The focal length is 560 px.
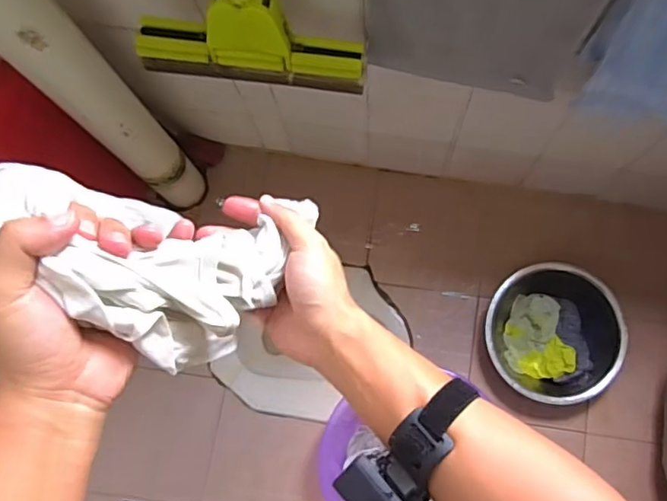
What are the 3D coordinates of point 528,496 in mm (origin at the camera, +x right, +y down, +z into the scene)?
(115, 144, 306)

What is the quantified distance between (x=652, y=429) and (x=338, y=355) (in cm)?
122.2

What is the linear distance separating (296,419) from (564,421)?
26.57 inches

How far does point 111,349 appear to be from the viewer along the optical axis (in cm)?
34.9

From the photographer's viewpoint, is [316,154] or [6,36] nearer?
[6,36]

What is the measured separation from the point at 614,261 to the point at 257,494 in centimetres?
109.6

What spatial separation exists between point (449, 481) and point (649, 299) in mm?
1290

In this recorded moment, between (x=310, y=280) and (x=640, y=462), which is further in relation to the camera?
(x=640, y=462)

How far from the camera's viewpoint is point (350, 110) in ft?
3.917

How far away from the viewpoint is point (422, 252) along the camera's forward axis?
4.721 ft

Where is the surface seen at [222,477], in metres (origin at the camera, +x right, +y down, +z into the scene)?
(-0.262, 0.558, 1.368)

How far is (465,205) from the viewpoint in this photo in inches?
54.81

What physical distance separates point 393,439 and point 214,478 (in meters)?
1.149

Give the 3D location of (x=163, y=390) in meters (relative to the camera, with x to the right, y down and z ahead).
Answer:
(-0.400, 0.343, 1.379)

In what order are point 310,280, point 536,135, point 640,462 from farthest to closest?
point 640,462
point 536,135
point 310,280

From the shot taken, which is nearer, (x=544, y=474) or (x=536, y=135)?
(x=544, y=474)

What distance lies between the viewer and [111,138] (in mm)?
1048

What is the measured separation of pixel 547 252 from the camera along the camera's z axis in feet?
4.310

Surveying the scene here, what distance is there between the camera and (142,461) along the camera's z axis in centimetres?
134.6

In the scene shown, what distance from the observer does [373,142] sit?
53.84 inches

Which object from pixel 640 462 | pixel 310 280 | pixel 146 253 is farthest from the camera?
pixel 640 462

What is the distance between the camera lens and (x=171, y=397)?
1.383m

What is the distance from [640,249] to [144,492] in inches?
54.12
